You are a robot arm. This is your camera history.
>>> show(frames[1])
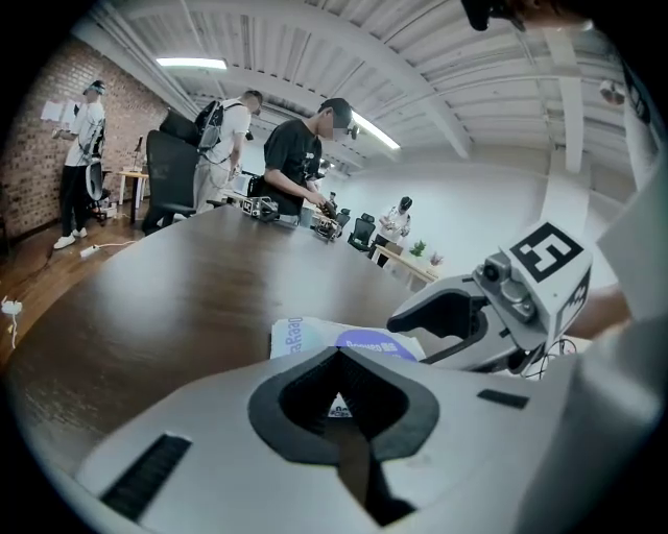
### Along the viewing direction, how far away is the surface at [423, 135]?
2.18 m

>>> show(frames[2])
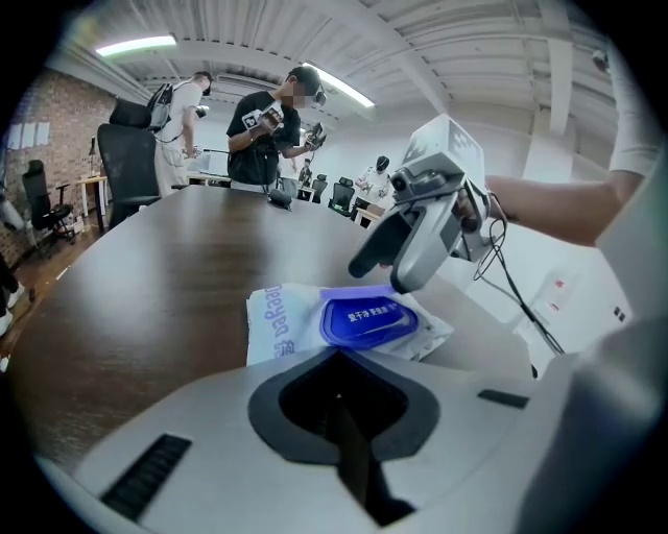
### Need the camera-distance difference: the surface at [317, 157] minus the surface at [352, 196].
1.10 m

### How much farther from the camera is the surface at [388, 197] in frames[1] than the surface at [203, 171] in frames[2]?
2.05 m

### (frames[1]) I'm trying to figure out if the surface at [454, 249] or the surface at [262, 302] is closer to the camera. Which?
the surface at [262, 302]

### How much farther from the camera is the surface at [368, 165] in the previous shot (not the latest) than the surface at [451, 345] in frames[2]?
3.94 m

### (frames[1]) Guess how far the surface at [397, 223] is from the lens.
2.26 m

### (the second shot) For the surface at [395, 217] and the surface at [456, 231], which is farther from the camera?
the surface at [395, 217]

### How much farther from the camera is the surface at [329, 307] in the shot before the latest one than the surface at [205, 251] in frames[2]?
0.08 m

